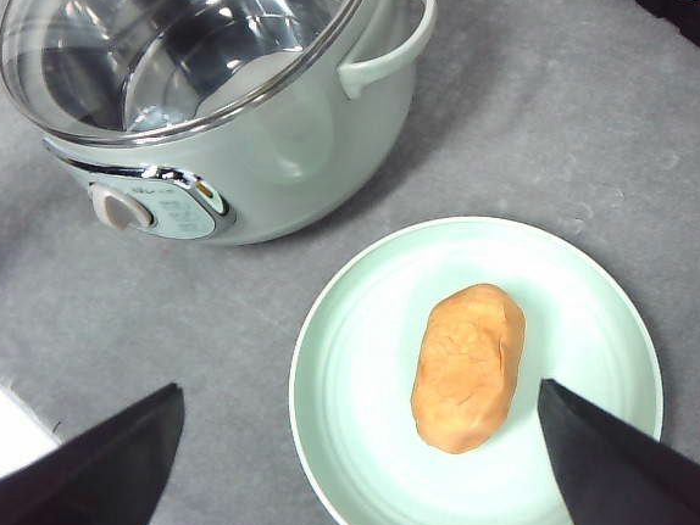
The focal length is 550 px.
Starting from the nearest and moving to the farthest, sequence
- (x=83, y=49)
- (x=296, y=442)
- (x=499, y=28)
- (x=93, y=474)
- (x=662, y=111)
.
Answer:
(x=93, y=474) → (x=296, y=442) → (x=662, y=111) → (x=83, y=49) → (x=499, y=28)

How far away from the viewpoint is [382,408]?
33.2 centimetres

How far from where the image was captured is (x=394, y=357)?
1.116ft

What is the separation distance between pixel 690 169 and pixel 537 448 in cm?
20.1

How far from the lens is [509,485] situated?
0.295 metres

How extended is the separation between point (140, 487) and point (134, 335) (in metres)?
0.317

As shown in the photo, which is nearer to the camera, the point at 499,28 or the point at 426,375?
the point at 426,375

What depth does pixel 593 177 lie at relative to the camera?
0.360 metres

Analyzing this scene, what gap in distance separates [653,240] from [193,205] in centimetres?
27.5

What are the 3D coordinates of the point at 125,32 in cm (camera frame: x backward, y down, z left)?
(-42.6, -17.5, 17.0)

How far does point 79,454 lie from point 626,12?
45.5cm

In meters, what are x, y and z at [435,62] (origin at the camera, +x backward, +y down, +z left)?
(-0.432, -0.156, -0.067)

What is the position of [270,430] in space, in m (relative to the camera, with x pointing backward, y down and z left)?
(-0.346, 0.105, 0.050)

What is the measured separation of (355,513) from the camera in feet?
1.009

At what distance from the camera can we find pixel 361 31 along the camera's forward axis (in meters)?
0.294

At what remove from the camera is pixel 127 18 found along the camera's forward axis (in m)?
0.424

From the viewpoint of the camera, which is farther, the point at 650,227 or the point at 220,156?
the point at 650,227

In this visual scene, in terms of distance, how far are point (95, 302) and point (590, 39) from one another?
415 millimetres

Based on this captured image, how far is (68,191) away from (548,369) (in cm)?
40.3

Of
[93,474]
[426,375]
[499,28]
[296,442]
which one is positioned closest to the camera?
[93,474]

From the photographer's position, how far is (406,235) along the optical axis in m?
0.348

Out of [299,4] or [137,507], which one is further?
[299,4]

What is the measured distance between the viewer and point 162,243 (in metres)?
0.426
